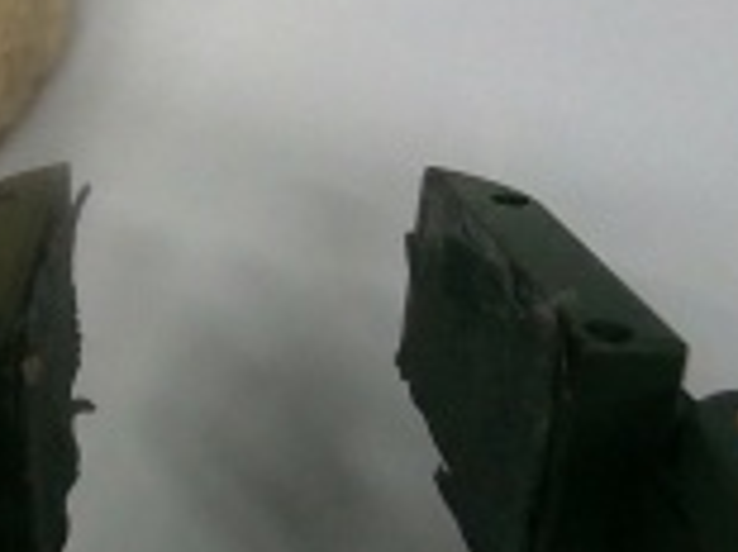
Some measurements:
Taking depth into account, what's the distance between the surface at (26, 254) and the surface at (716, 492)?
I'd say 5.1 centimeters.
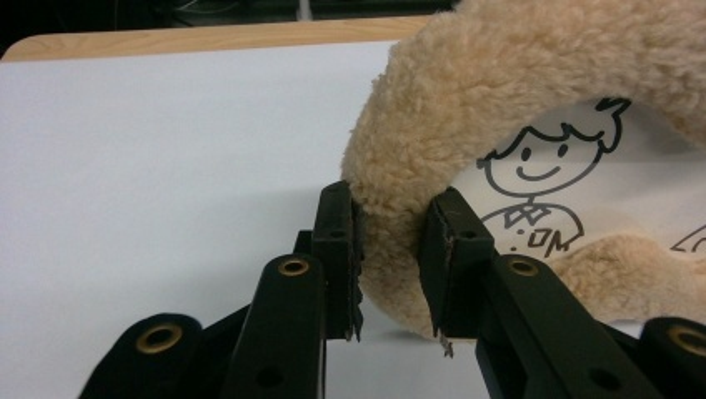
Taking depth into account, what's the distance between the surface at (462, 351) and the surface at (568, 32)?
I'd say 13.9 centimeters.
